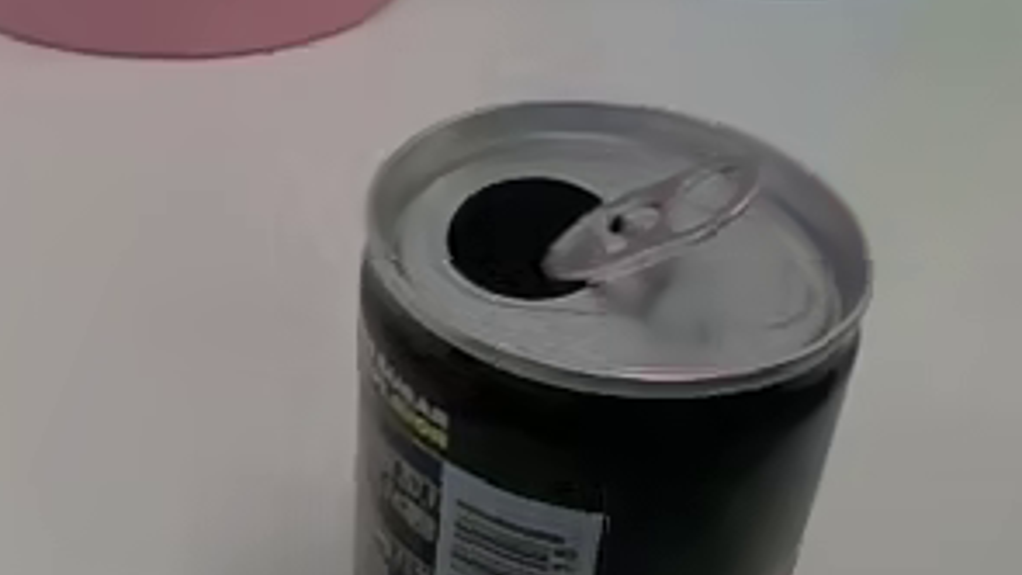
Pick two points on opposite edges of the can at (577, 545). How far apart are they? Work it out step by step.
Physical span ≈ 4.8 cm
Endpoints: (355, 530), (794, 561)
Span in the image = √((794 − 355)² + (561 − 530)²) = 440 px
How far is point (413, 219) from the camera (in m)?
0.142
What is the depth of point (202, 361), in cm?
27.7
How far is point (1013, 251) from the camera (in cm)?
33.8
